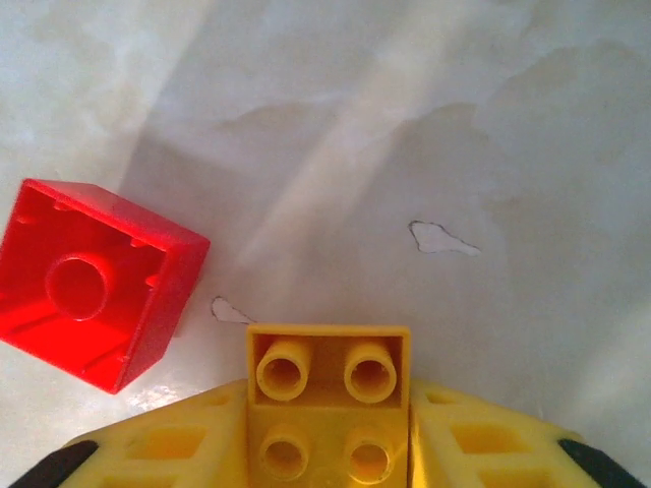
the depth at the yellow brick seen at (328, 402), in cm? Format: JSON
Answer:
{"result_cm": 8.0}
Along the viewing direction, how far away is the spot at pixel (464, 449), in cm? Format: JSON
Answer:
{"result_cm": 7.0}
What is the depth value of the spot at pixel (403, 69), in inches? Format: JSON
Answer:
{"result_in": 3.5}
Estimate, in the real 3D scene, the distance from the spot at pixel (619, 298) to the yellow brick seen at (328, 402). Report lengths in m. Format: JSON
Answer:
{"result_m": 0.070}
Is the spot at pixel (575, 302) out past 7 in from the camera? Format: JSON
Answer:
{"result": false}
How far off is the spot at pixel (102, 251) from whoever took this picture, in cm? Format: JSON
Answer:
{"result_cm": 7.9}
